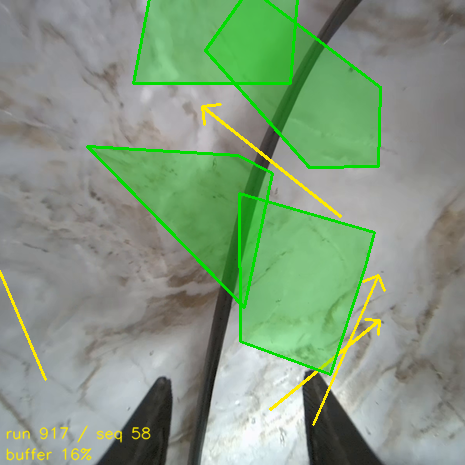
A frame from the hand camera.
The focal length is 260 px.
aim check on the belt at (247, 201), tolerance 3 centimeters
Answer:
No
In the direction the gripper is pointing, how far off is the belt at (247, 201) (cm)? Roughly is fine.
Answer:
7 centimeters
